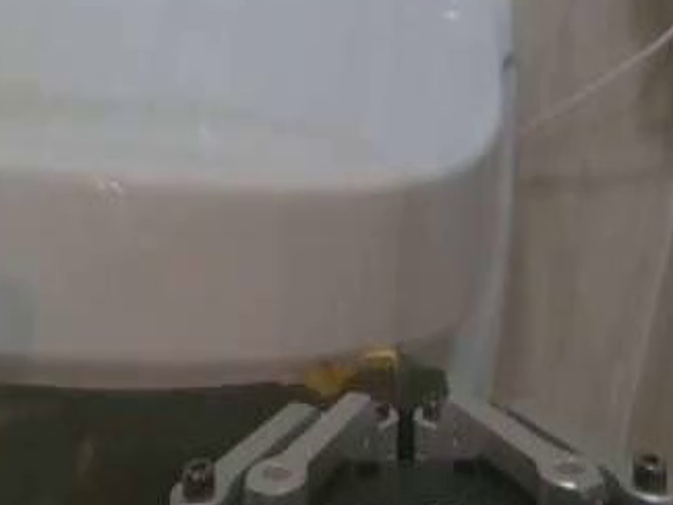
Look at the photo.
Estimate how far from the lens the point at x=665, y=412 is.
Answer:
around 29.7 in
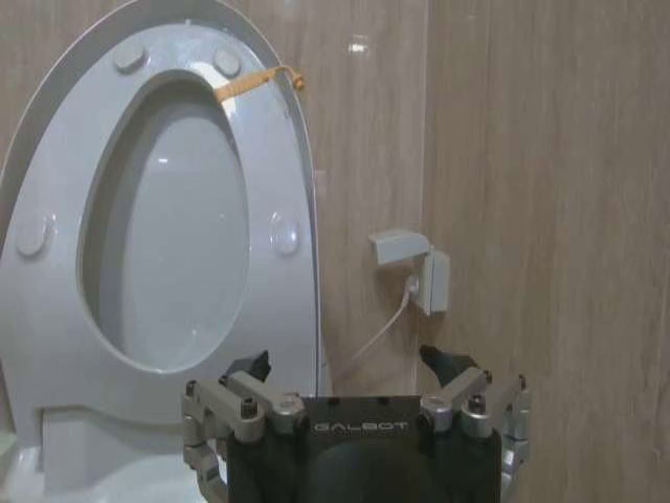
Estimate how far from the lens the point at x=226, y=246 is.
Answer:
around 19.3 in
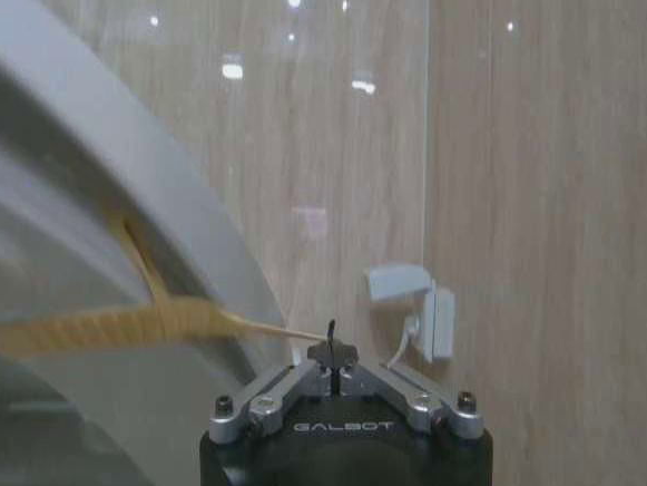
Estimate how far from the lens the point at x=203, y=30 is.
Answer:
around 29.8 in
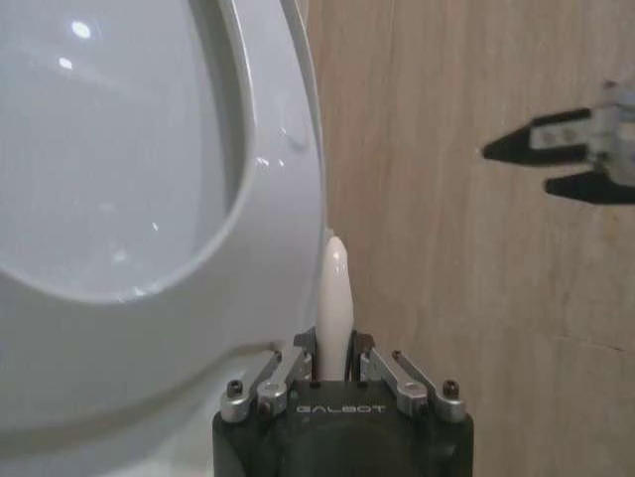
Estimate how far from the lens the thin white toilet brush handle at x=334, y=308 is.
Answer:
around 6.6 in
